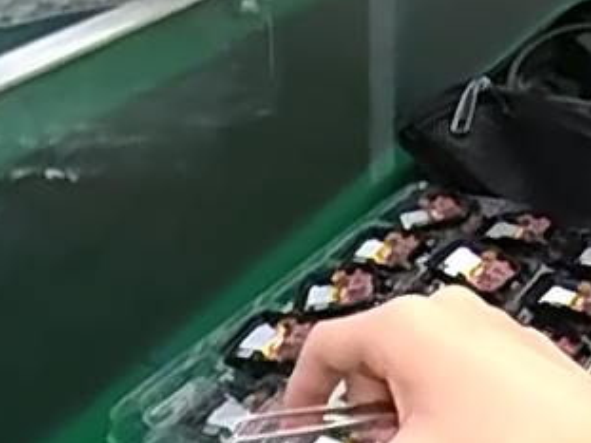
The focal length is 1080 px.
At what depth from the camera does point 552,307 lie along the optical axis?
1.721 feet

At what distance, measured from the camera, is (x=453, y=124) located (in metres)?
0.68

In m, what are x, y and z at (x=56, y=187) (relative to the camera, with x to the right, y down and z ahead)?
(-0.206, -0.030, 1.022)

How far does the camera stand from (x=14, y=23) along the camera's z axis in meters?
0.95

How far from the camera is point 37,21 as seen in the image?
96.8 centimetres

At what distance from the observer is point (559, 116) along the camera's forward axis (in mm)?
598

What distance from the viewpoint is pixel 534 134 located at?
0.62 metres

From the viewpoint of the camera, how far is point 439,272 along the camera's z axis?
1.840 ft

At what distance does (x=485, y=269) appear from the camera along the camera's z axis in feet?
1.85

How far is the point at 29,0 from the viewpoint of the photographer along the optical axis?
98.8 centimetres
